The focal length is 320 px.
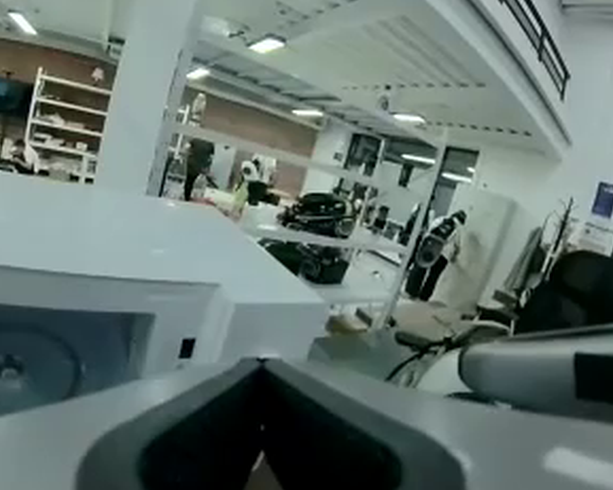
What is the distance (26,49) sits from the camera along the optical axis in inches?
124.59

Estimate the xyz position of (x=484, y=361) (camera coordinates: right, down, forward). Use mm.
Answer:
(86, 57, 145)

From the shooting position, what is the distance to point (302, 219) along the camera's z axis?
6.073 feet

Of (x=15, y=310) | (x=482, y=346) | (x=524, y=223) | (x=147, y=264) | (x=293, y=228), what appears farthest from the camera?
(x=524, y=223)

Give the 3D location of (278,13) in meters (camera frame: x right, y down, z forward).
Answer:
(-0.216, -2.247, 2.647)

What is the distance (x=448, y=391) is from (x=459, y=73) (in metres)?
3.413

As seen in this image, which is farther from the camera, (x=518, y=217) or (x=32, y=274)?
(x=518, y=217)

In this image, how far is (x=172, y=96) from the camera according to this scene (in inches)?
43.67

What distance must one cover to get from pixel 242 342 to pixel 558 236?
4.619 m

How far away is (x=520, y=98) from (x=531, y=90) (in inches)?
10.88

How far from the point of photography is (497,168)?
483.5cm

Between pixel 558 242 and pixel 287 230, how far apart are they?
374.4 cm

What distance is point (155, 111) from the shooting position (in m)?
1.026

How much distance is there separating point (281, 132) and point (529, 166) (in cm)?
407.2

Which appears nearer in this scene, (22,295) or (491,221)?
(22,295)

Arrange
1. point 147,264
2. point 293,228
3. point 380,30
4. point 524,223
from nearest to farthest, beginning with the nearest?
point 147,264 → point 293,228 → point 380,30 → point 524,223

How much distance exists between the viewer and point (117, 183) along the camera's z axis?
104.6 cm

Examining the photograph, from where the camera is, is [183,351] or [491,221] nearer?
[183,351]

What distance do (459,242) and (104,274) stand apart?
5274mm

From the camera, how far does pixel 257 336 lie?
24.5cm

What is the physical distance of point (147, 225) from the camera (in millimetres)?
305

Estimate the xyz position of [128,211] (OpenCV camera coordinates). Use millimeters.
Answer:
(-203, -36, 330)

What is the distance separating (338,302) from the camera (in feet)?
7.034
